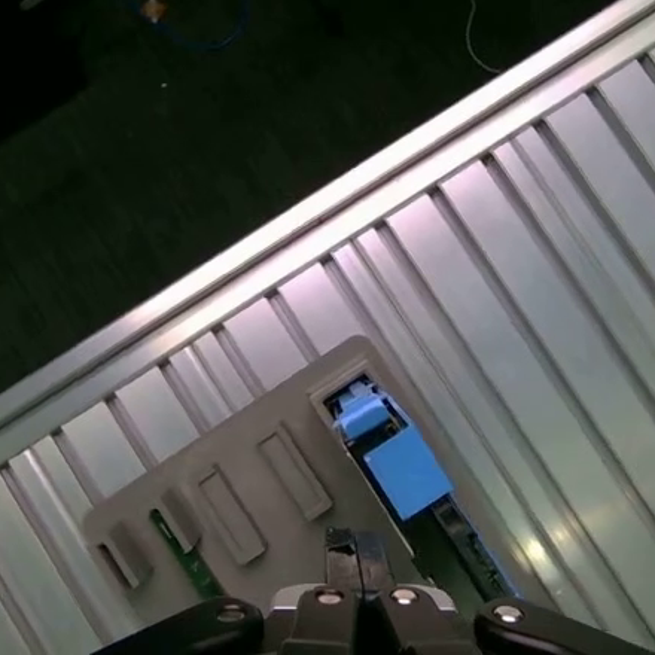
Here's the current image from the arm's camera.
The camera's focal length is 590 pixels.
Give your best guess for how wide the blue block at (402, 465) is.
It's about 2.1 cm across.

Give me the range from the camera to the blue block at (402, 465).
Estimated at 20.2 cm.

